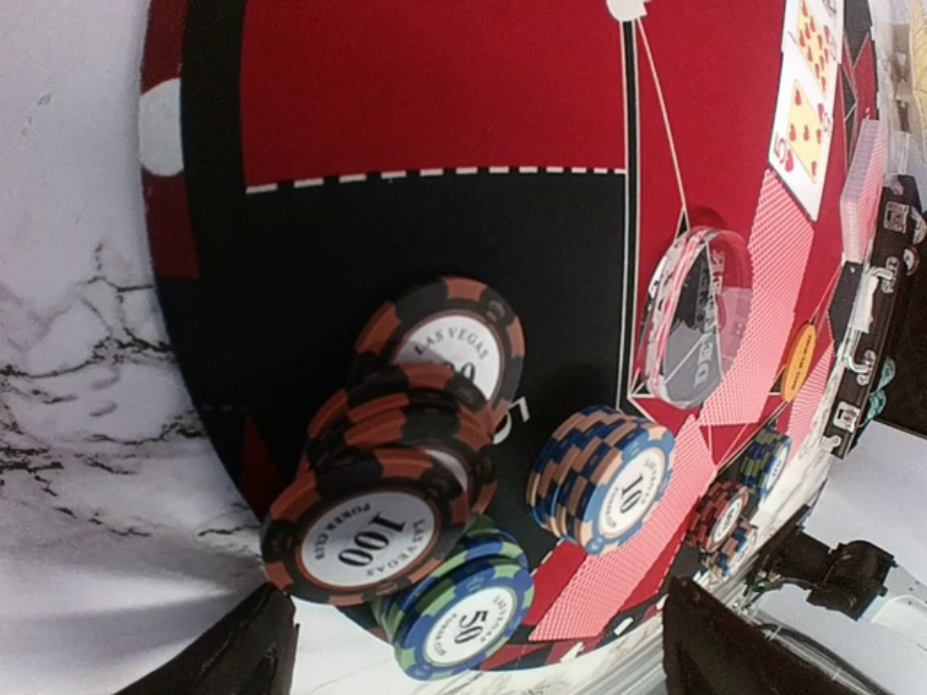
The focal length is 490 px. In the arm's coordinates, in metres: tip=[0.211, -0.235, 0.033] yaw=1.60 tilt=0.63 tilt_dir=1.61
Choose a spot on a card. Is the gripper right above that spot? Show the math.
Card: pixel (803, 126)
Going straight down, the gripper lands at: (456, 590)
Gap right in the image ≈ 0.204 m
Gap up in the image ≈ 0.109 m
Image right, in the arm's axes = (cos(yaw), sin(yaw)) = (cos(1.60), sin(1.60)) = (-0.029, 1.000)
Image up, in the arm's axes = (-sin(yaw), cos(yaw)) = (-1.000, -0.029)
Move = gap right * image right + gap up * image up = 0.204 * (-0.029, 1.000) + 0.109 * (-1.000, -0.029) = (-0.115, 0.201) m
New position = tip + move = (0.211, -0.235) + (-0.115, 0.201) = (0.096, -0.034) m
Length of the move = sqrt((-0.115)^2 + 0.201^2) = 0.232 m
Lined up (within 0.02 m)? 0.232 >= 0.02, so no
